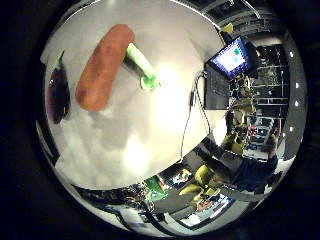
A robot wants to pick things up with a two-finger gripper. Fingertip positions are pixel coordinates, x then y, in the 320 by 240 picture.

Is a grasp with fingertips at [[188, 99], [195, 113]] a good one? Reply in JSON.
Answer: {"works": false, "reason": "slips"}

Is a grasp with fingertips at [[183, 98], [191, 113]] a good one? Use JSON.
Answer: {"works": false, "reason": "slips"}

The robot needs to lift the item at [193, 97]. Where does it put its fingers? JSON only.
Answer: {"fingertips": [[187, 93], [195, 107]]}

